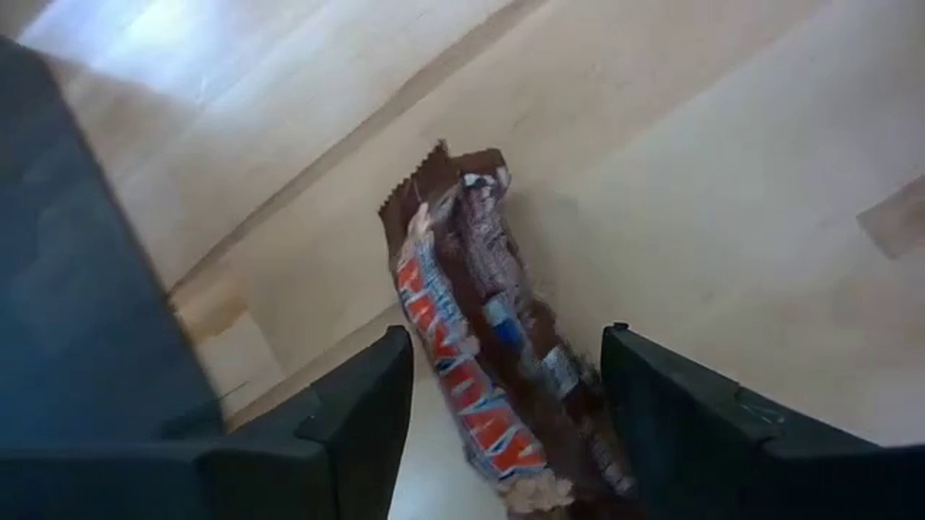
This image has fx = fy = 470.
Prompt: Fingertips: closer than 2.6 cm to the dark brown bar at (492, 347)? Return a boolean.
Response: True

